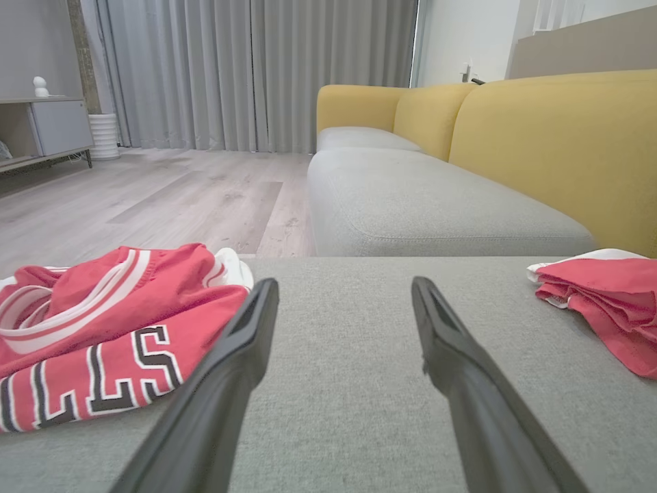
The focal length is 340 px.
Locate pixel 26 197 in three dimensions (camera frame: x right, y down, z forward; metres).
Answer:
(-1.680, -0.273, 1.874)

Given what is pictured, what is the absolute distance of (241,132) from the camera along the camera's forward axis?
361.2 centimetres

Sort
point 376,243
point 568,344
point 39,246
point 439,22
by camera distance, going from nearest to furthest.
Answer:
point 568,344
point 376,243
point 39,246
point 439,22

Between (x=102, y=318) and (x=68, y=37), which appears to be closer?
(x=102, y=318)

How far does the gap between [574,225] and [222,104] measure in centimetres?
352.7

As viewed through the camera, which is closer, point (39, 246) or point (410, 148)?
point (39, 246)

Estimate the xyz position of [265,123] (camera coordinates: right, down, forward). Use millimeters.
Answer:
(-654, -1289, 3585)

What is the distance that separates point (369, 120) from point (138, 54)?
238.5cm

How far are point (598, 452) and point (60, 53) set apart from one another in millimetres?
3742

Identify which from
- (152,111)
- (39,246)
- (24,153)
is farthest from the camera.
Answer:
(152,111)

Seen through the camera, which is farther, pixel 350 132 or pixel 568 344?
pixel 350 132

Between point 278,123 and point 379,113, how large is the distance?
1.286 metres

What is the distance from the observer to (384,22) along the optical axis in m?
3.274

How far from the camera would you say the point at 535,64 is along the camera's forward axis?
1485 mm

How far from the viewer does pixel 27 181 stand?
2.195 m

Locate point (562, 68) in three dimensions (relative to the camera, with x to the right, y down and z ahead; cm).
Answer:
(94.5, -72.4, 130.7)

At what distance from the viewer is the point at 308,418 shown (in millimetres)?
198

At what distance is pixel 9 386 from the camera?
0.194m

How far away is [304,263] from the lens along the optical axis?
41.7 cm

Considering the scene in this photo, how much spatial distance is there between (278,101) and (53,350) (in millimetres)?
3668

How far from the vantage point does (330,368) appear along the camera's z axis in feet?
0.773

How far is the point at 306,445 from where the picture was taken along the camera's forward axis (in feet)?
0.601

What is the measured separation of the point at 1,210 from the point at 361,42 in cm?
315.5
